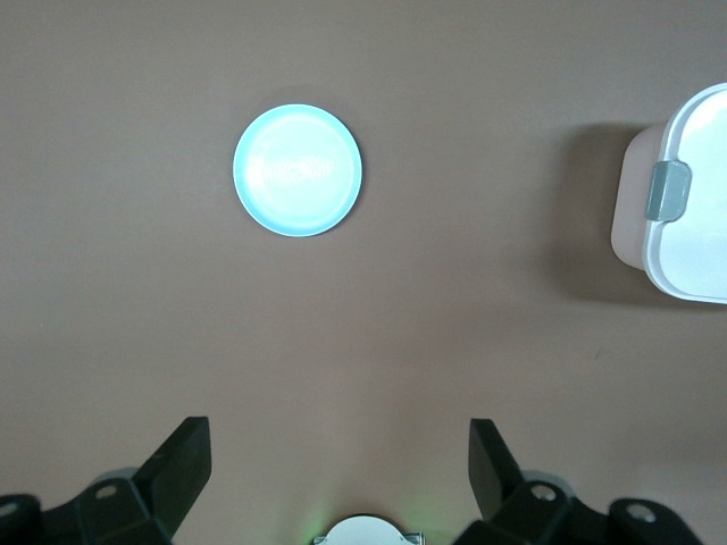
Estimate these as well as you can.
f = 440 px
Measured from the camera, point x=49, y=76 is 64 cm away.
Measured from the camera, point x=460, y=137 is 63 cm away.
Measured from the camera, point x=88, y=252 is 68 cm away.
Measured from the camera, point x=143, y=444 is 73 cm away.
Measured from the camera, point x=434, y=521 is 74 cm away.
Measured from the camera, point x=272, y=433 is 72 cm away.
